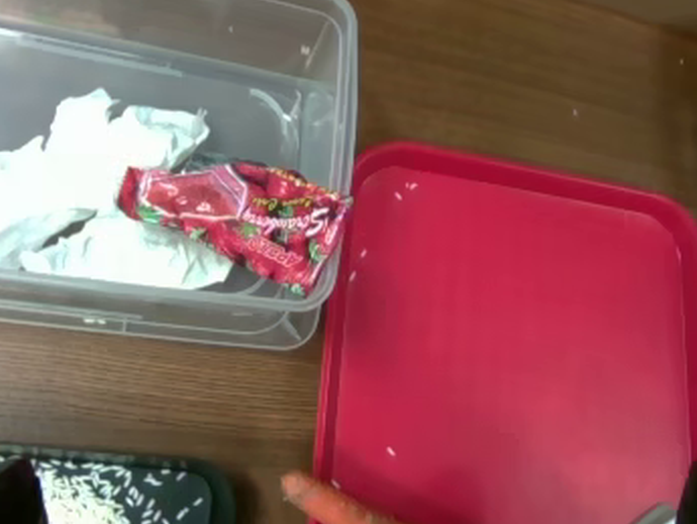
how far away is the point at [116, 318] from the camera in this shot
Answer in centimetres. Answer in JSON.
Answer:
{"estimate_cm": 39.5}
The point at [47, 96] or the point at [663, 49]: which one is nearer the camera? Answer in JSON.
Answer:
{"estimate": "point at [47, 96]"}
what depth is the point at [651, 55] at
Answer in centimetres. Answer in JSON.
Answer:
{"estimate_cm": 55.9}
Please verify whether the lens is less than 72 cm from the point at [453, 55]. Answer in JSON.
Answer:
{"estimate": true}
